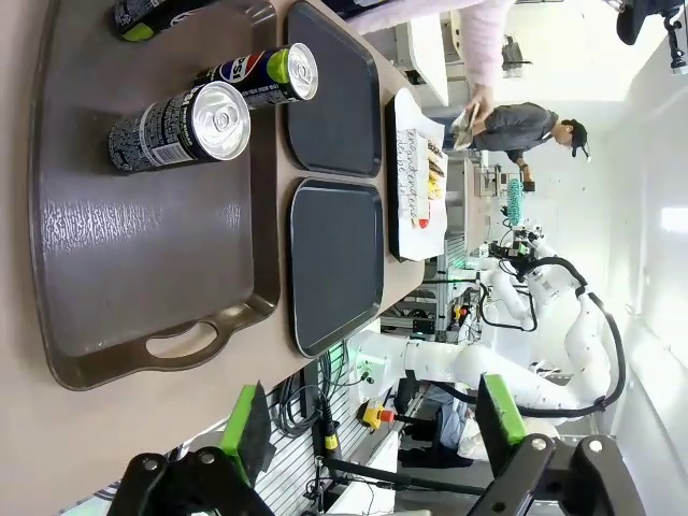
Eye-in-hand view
Q1. ok so the spot at (635, 238) and the spot at (424, 206), which one is further away from the camera in this shot
A1. The spot at (635, 238).

Q2. the camera and the spot at (287, 287) more than 1200 millimeters apart? (Y/N)
A2. N.

Q3. I wonder if the spot at (270, 493) is further away from the camera than the spot at (47, 370). (Y/N)
A3. Y.

Q4. Can you measure the spot at (635, 238) to the spot at (583, 83)?
A4. 1728 millimeters.

Q5. If I'm looking through this camera, how far away is the spot at (550, 54)?
A5. 3260 millimeters.

Q6. Quick one: depth of the spot at (583, 83)?
A6. 3221 millimeters.

Q7. Any idea how far the spot at (550, 54) is from the spot at (287, 287)?
A7. 4244 millimeters.

